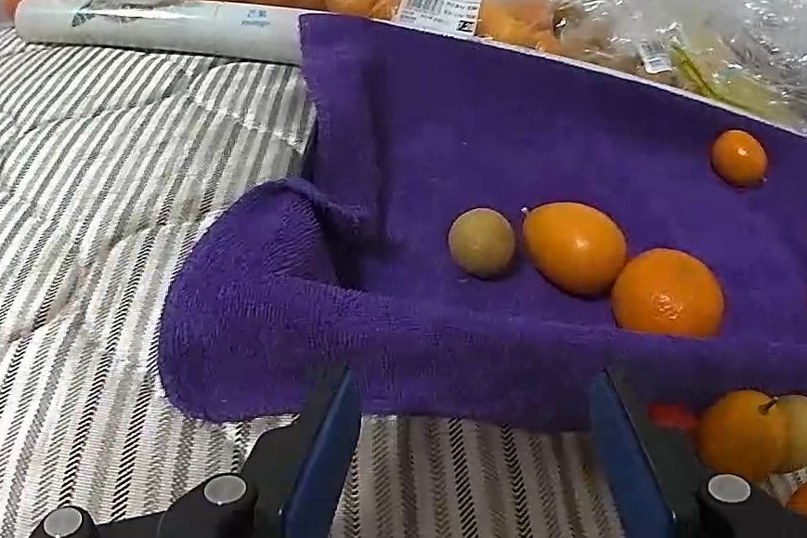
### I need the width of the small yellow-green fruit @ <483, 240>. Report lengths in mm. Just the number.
24

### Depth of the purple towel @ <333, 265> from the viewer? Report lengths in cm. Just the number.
17.4

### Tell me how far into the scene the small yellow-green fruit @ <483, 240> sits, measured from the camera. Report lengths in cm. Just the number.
20.0

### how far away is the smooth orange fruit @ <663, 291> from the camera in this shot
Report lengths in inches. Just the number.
7.4

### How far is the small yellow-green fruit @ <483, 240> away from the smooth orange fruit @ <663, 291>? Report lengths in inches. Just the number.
2.6

